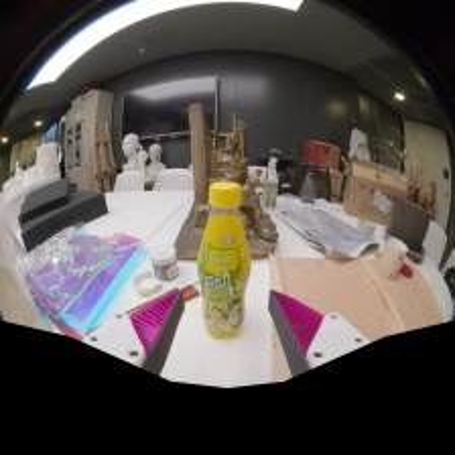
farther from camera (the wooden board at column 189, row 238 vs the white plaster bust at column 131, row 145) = white plaster bust
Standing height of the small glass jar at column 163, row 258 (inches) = 2.4
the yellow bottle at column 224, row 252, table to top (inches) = 8.8
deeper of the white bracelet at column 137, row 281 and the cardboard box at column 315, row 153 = cardboard box
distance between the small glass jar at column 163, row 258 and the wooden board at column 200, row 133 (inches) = 13.3
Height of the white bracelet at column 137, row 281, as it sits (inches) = 0.7
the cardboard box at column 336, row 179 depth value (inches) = 65.4
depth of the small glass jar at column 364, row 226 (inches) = 20.7
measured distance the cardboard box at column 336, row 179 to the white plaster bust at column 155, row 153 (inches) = 90.8
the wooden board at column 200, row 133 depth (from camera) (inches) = 17.0
